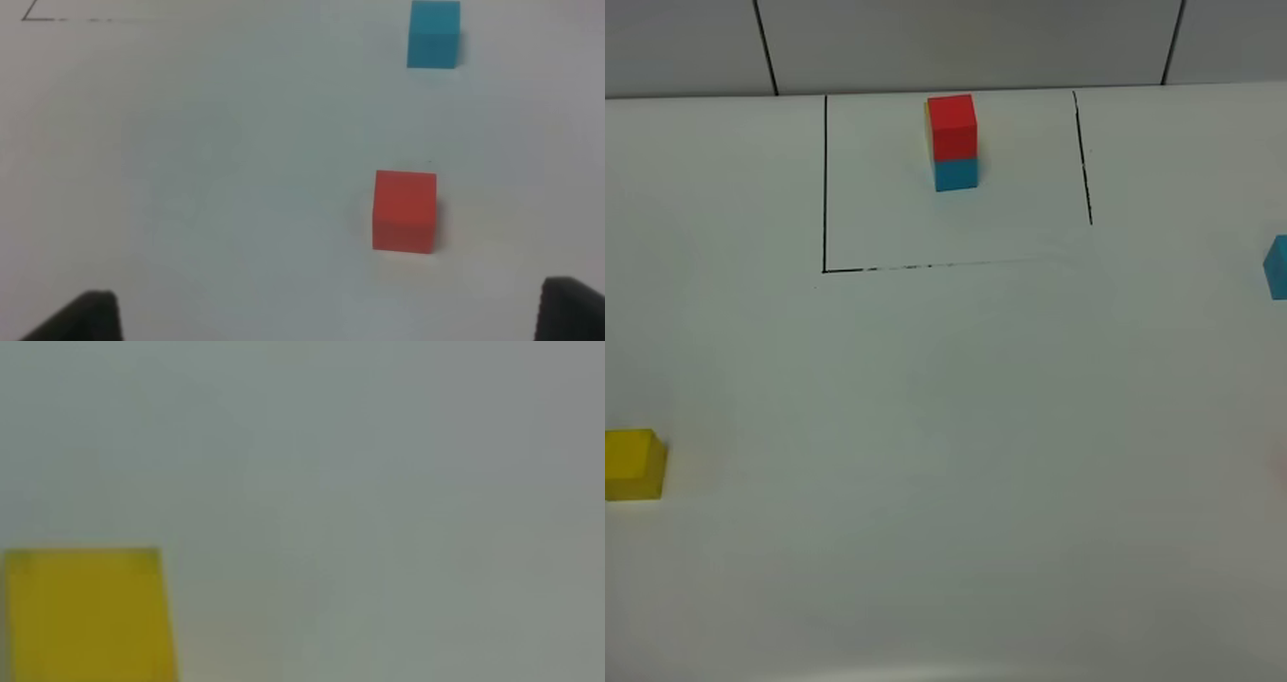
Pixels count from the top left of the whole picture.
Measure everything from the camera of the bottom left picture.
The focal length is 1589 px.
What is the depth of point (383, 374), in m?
0.487
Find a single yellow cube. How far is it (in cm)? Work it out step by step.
Position in the image: (82, 657)
Opposite edges: (4, 658), (174, 658)
Size in the image = 174 - 4 = 170 px
Physical size: about 3.9 cm
Depth = focal length * physical size / size in the image = 1589 * 3.9 / 170 = 36.5 cm
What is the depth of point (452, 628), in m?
0.434
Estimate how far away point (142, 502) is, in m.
0.448
